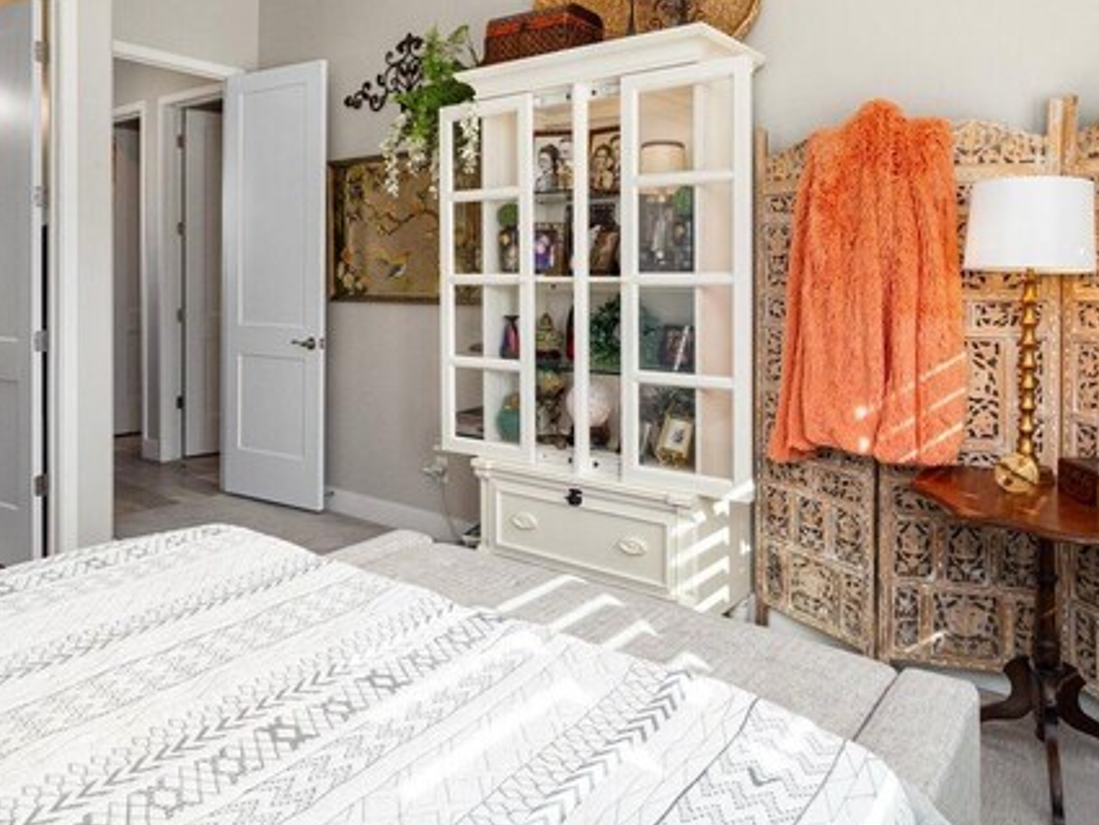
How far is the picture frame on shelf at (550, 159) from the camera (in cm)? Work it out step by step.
Edge pixels: (552, 133), (553, 192)
Physical span ≈ 20.8 cm
Span in pixels = sqrt((553 - 552)^2 + (192 - 133)^2) = 59 px
Focal length ≈ 820 px
Distance = focal length * physical span / span in pixels = 820 * 20.8 / 59 = 289.1 cm
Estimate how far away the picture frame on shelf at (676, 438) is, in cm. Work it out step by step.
Edge pixels: (674, 415), (674, 468)
Physical span ≈ 17.3 cm
Span in pixels = 468 - 415 = 53 px
Distance = focal length * physical span / span in pixels = 820 * 17.3 / 53 = 267.7 cm
